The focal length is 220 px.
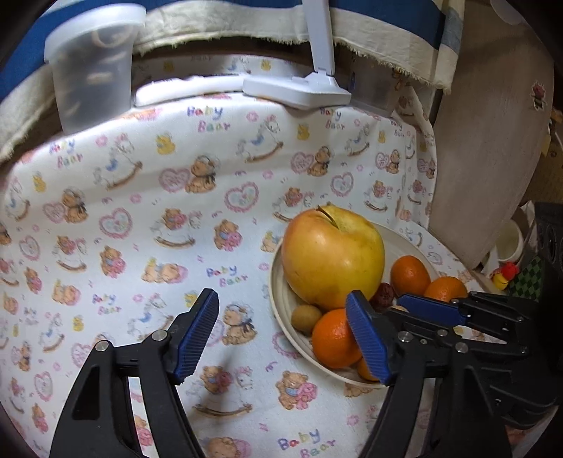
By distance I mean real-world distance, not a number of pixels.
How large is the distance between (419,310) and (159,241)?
0.799ft

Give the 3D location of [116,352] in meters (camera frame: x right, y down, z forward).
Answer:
(-0.069, 0.049, 0.062)

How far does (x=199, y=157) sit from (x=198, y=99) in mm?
55

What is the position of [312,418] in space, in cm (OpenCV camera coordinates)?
(2.4, 13.5, 11.6)

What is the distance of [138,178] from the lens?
0.499 ft

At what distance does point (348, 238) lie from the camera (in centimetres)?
14.9

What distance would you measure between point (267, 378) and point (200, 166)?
184 mm

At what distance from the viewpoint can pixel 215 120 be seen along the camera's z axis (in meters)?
0.158

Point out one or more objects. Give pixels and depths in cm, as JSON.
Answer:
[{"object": "bear-print cloth", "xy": [176, 211], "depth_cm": 19.1}]

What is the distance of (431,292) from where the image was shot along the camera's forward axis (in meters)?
0.152

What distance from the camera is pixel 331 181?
26.0 cm

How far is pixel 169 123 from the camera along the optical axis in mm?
140

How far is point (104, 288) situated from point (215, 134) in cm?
18.9

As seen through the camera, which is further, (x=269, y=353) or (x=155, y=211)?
(x=155, y=211)

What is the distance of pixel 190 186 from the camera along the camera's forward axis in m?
0.185

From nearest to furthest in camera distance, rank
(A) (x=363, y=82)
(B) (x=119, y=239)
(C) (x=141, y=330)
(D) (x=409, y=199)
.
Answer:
1. (C) (x=141, y=330)
2. (B) (x=119, y=239)
3. (A) (x=363, y=82)
4. (D) (x=409, y=199)

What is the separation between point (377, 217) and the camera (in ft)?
0.951

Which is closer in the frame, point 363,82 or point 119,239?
point 119,239
